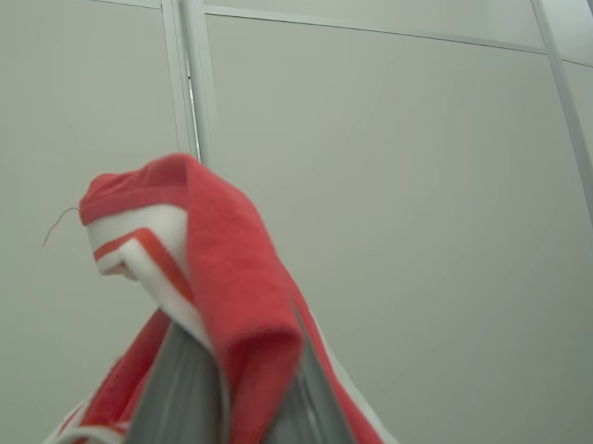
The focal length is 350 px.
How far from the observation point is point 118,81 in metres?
0.47

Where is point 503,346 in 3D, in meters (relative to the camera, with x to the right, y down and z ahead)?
(0.418, 0.254, 0.765)

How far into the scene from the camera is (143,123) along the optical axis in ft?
1.59

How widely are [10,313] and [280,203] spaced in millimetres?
408

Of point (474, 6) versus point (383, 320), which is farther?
point (474, 6)

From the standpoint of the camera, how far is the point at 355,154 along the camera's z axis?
65.9cm

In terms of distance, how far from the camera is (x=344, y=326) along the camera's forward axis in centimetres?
60.0

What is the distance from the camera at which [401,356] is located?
64.7cm

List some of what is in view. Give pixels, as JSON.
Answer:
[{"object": "garment", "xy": [224, 253]}]

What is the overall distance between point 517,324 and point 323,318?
47.0 cm

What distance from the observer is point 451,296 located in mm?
719

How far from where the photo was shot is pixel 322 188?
61.7cm

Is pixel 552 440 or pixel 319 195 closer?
pixel 319 195

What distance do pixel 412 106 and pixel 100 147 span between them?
59.1cm

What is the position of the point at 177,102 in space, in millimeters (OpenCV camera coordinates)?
(-185, -186, 513)

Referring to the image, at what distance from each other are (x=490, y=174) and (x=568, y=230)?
0.941ft

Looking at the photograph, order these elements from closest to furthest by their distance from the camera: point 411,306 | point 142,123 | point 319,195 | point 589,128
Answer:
point 142,123 < point 319,195 < point 411,306 < point 589,128

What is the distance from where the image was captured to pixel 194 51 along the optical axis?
0.54 m
